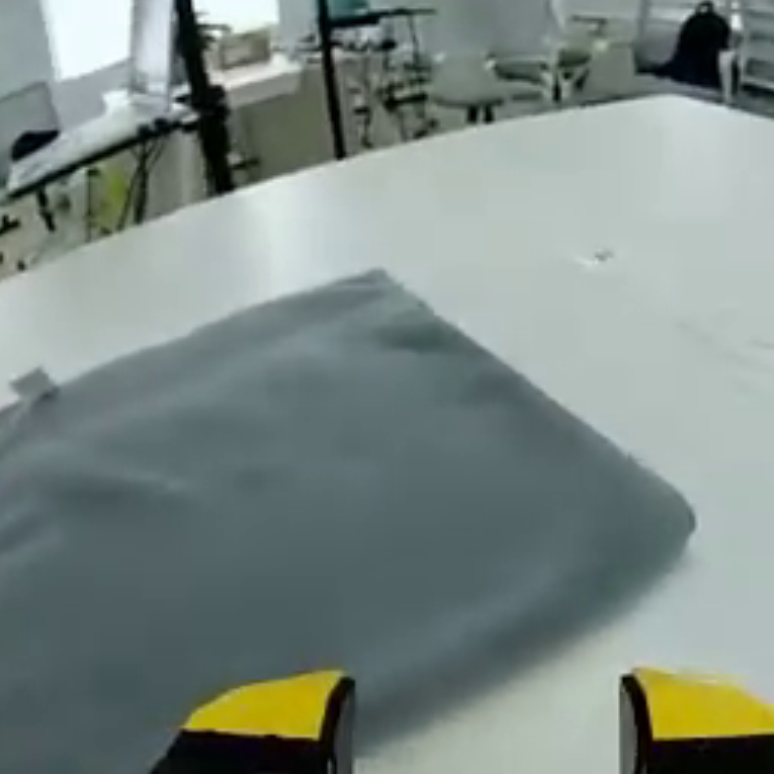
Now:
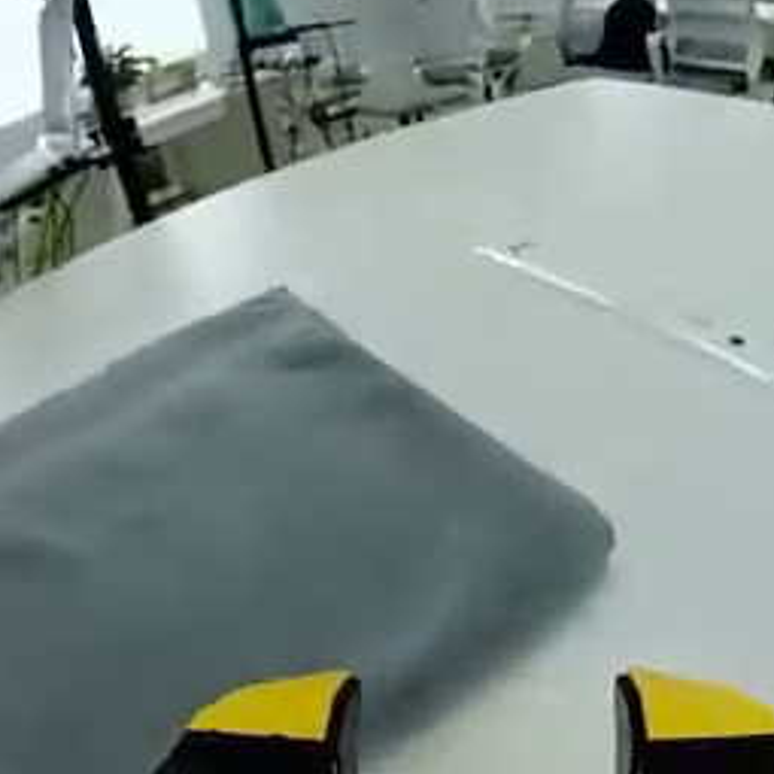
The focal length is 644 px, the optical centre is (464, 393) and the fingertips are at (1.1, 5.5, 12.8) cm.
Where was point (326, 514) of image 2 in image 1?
[432, 486]
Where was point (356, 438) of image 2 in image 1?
[461, 419]
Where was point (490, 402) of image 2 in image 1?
[583, 397]
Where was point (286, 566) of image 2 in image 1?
[392, 531]
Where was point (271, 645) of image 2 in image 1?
[362, 608]
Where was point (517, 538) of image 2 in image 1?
[612, 523]
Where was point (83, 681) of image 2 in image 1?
[179, 623]
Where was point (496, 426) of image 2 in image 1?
[595, 421]
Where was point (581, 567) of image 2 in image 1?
[662, 550]
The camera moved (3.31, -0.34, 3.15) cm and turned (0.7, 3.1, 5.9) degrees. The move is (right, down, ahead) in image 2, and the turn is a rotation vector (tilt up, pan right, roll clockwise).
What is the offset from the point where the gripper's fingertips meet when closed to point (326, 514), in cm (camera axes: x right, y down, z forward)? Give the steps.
In image 1: (432, 486)
Lens distortion: small
With the camera's turn undone = (432, 486) rotated by (-0.7, -3.1, -5.9) degrees = (407, 499)
Parallax in x = 407 - 326 = 81 px
Pixels from centre = 407 - 464 = -57 px
Depth = (focal length * move right - pixels from centre * move ahead) / parallax = (644 * 3.31 - (-57) * 3.15) / 81 = (2131.64 - (-179.55)) / 81 = 2311.19 / 81 = 28.5 cm
Right of the camera ~ -6.3 cm
Down from the camera ~ 5.5 cm
Offset = (right, down, depth) - fingertips = (-6.3, 5.5, 28.5) - (1.1, 5.5, 12.8) = (-7.4, 0.0, 15.7) cm
If I closed now, would that point be between the fingertips? no
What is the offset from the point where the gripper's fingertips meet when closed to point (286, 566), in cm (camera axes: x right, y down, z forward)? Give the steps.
In image 1: (392, 531)
Lens distortion: too large to triangulate
Estimated depth ~ 26.5 cm
Right of the camera ~ -7.7 cm
Down from the camera ~ 7.5 cm
Offset = (right, down, depth) - fingertips = (-7.7, 7.5, 26.5) - (1.1, 5.5, 12.8) = (-8.8, 2.0, 13.7) cm
If I closed now, would that point be between the fingertips? no
